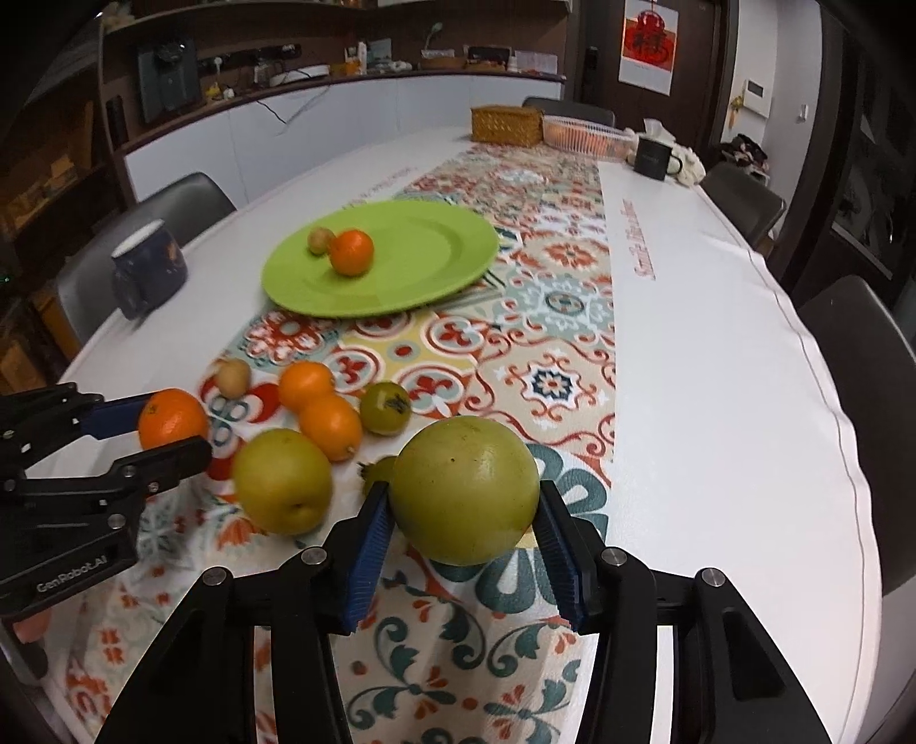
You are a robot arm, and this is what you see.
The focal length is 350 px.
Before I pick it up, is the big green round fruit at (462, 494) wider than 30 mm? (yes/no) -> yes
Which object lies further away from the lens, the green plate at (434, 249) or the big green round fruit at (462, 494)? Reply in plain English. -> Checking the green plate at (434, 249) against the big green round fruit at (462, 494), the farther from the camera turns out to be the green plate.
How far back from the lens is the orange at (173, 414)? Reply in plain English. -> The estimated depth of the orange at (173, 414) from the camera is 11.9 cm.
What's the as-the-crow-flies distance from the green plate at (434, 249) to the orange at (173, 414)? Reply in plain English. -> The estimated distance from the orange at (173, 414) to the green plate at (434, 249) is 26.3 cm.
